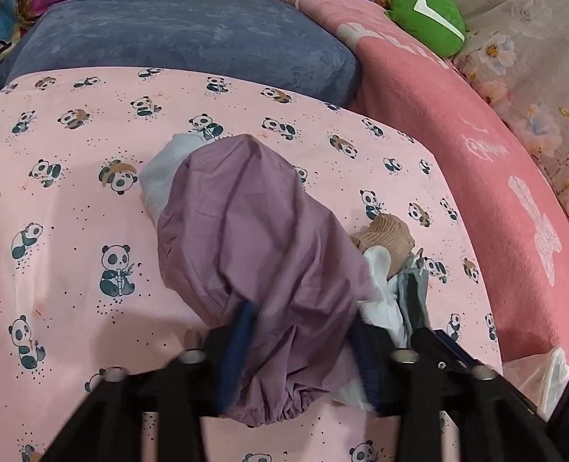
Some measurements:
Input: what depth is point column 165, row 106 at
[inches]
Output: The camera is 9.0 inches from point column 165, row 106.
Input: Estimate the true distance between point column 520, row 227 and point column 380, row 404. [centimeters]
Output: The distance is about 44.6 centimeters.
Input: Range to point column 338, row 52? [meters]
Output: It's about 0.497 meters away.
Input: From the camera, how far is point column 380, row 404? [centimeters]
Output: 6.0 centimeters.
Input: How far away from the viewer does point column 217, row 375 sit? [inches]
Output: The depth is 2.8 inches.
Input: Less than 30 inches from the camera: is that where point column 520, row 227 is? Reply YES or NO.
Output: YES.
